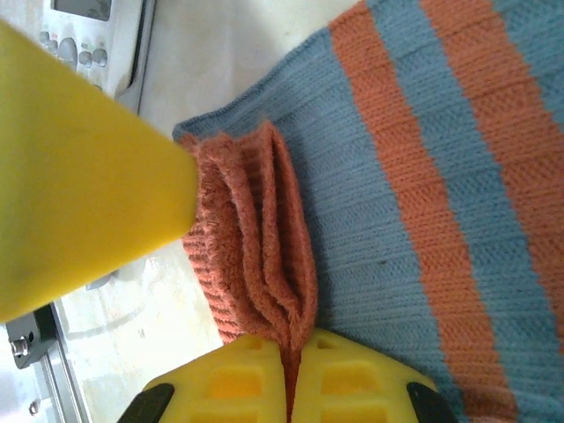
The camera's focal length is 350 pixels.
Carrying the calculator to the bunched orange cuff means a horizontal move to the right in the frame.
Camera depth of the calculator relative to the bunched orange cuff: farther.
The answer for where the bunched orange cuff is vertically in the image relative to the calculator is down.
